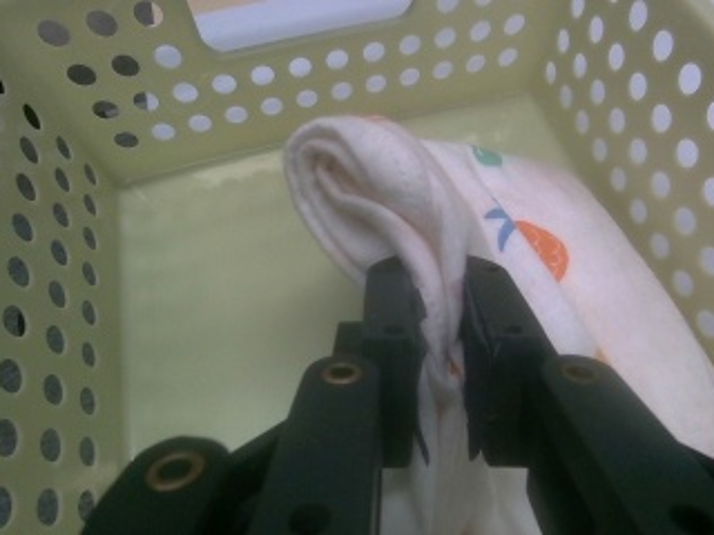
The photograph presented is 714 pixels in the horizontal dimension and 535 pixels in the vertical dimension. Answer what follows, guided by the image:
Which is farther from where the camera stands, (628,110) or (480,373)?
(628,110)

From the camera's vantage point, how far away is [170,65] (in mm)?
179

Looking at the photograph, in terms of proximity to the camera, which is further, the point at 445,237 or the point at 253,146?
the point at 253,146

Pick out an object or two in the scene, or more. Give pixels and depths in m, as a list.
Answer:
- white cloth (538, 255): 0.156 m
- pale yellow perforated basket (27, 168): 0.154 m

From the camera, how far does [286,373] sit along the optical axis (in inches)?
6.89

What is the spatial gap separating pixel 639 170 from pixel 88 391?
196mm

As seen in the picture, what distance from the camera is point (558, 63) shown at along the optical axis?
0.642ft

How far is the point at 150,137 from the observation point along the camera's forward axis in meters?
0.200

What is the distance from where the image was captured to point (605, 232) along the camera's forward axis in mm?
162

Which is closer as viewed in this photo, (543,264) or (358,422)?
(358,422)

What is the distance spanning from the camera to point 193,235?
202 millimetres

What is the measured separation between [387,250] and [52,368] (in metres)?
0.101

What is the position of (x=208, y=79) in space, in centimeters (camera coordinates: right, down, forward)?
(-5.6, -7.2, 18.7)

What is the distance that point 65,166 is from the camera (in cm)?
17.6

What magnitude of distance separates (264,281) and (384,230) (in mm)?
94

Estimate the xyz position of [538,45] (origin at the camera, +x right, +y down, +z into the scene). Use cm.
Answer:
(7.8, -9.5, 20.2)

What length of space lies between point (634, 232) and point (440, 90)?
10.1 centimetres

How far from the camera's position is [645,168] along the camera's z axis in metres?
0.160
